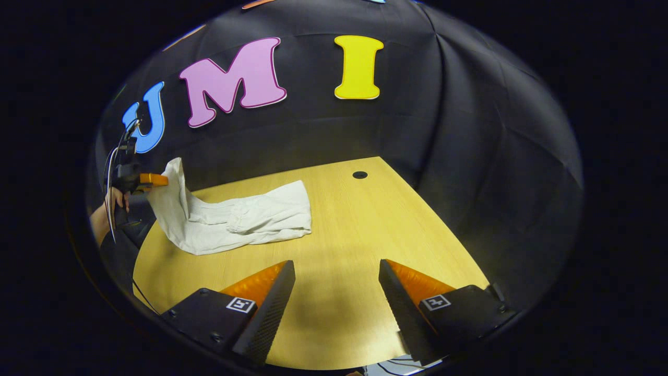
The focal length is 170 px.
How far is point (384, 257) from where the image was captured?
1.075 feet

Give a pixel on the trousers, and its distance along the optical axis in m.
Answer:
(240,219), 0.411 m

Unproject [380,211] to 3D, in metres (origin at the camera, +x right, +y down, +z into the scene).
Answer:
(0.127, 0.062, 0.452)

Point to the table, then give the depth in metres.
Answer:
(365, 230), 0.401 metres

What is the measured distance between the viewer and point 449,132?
52.6 centimetres

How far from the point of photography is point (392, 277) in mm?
110

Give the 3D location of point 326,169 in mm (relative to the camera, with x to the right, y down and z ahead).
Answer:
(-35, -103, 679)

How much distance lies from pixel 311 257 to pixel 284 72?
1.976 ft

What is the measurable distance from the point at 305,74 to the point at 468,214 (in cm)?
87.4

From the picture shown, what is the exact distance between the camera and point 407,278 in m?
0.105

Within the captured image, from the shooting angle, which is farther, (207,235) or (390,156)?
(390,156)

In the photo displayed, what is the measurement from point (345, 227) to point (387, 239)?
11.3 cm

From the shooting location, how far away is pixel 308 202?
1.565 ft

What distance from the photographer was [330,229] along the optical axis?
1.369 feet

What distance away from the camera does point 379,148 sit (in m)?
0.705

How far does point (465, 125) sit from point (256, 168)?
0.876 m

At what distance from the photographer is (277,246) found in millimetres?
378

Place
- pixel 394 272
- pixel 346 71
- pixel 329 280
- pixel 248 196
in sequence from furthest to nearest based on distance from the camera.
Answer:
pixel 248 196
pixel 346 71
pixel 329 280
pixel 394 272

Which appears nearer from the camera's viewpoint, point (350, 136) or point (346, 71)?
point (346, 71)
